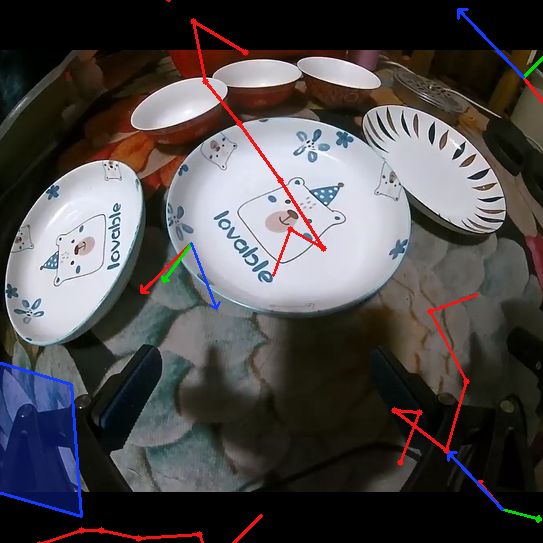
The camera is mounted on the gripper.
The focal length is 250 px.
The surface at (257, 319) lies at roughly 17.4 cm from the camera.
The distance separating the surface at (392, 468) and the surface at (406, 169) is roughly 28.8 cm.
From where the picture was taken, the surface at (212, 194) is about 20.2 cm away.
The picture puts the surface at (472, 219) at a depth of 20.2 cm.
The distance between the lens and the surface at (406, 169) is 23.2 cm.
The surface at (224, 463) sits 13.1 cm from the camera.
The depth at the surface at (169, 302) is 17.7 cm.
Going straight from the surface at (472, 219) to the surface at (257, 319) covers 24.8 cm.
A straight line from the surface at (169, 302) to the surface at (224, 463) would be 12.6 cm long.
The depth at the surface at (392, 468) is 12.6 cm.
